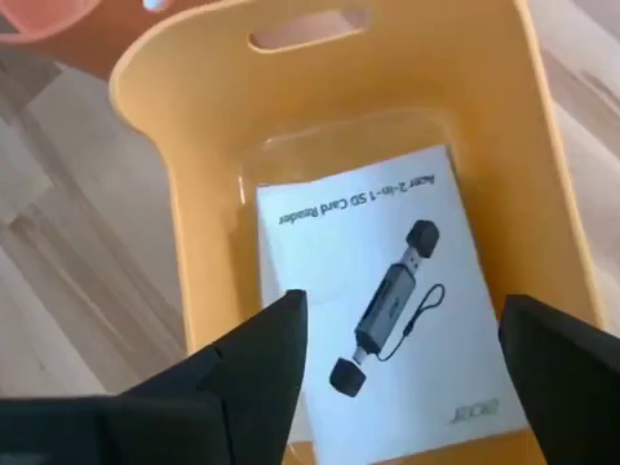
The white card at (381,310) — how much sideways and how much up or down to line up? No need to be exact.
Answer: 1 centimeter left, then 4 centimeters down.
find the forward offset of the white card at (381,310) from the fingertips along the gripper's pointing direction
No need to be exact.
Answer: About 6 centimeters.
